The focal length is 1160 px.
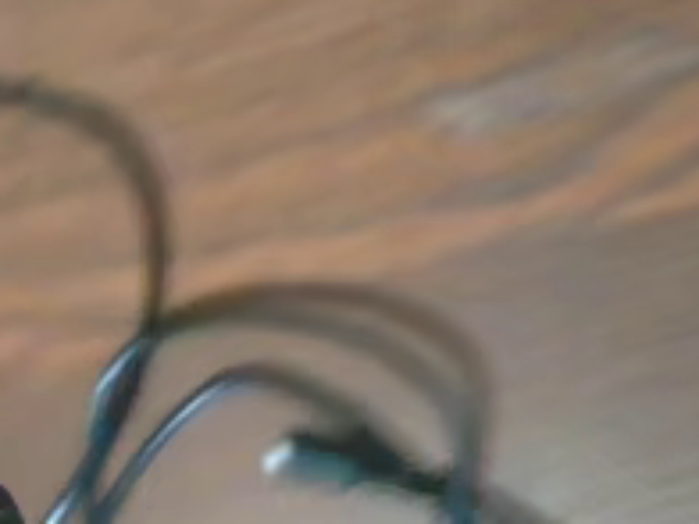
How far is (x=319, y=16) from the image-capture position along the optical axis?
0.37 meters

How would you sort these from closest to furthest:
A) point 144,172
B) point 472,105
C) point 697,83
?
point 697,83 < point 472,105 < point 144,172

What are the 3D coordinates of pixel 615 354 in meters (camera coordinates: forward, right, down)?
(0.329, 0.077, 0.027)

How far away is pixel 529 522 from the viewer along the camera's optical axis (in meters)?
0.34

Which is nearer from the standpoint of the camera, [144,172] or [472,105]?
[472,105]

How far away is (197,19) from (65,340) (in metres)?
0.11

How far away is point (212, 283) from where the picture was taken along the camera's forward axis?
37.3 centimetres

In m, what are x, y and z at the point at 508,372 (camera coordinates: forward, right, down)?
(0.340, 0.047, 0.032)

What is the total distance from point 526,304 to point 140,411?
12.4 cm

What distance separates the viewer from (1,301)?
39.6cm

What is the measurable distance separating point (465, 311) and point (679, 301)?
63mm

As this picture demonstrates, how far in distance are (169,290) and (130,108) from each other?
6.0cm

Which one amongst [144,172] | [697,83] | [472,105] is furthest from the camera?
[144,172]

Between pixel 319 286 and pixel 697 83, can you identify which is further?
pixel 319 286

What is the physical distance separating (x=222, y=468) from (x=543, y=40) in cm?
16.1

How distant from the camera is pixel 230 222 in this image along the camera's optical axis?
0.37 metres

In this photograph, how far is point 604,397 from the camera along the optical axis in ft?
1.08

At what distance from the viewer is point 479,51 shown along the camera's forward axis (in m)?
0.35

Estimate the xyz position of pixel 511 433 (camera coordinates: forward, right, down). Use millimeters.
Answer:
(338, 48, 50)

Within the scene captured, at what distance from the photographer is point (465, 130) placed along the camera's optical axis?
34.9 centimetres

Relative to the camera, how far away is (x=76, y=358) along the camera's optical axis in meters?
0.39

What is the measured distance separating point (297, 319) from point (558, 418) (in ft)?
0.28
